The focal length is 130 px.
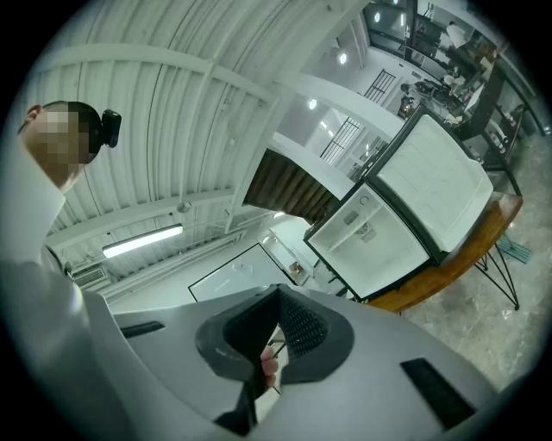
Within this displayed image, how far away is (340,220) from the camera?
2.297 ft

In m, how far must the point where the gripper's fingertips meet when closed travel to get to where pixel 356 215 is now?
0.691

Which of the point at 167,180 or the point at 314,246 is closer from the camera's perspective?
the point at 314,246

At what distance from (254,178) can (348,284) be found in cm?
220.0

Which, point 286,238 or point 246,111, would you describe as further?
point 286,238

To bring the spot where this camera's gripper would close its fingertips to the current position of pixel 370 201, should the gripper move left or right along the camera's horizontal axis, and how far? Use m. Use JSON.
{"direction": "right", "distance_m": 0.476}

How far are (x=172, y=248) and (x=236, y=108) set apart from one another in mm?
2654

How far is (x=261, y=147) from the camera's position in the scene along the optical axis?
5.773ft

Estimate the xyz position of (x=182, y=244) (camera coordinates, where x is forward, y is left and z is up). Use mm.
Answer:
(2295, 1978, -453)

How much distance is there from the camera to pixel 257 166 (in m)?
2.011

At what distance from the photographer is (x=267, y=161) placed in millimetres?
2145

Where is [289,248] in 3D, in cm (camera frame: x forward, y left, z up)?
(369.0, -30.4, -76.1)

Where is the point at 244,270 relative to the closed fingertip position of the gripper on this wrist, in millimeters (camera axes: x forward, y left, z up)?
(1526, 447, -594)

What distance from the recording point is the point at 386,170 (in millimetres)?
340

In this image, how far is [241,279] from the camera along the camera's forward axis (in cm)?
154.8

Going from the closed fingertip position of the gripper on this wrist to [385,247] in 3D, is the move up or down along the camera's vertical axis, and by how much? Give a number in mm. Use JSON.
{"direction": "down", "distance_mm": 85}

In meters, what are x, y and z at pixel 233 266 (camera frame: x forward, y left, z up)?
(1.600, 0.595, -0.582)

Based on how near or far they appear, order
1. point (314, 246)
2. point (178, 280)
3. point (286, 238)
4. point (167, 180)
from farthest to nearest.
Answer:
point (286, 238), point (178, 280), point (167, 180), point (314, 246)

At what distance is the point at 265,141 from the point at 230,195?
1.059 m

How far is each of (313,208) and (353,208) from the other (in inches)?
106.75

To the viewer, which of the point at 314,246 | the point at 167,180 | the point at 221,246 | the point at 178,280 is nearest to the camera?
the point at 314,246

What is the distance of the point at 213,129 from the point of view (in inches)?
50.38

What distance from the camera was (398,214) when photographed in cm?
37.5

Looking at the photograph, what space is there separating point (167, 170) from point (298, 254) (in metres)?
3.456

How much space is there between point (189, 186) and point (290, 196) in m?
2.044

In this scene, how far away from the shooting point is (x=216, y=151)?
154.8 cm

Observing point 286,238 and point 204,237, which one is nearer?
point 204,237
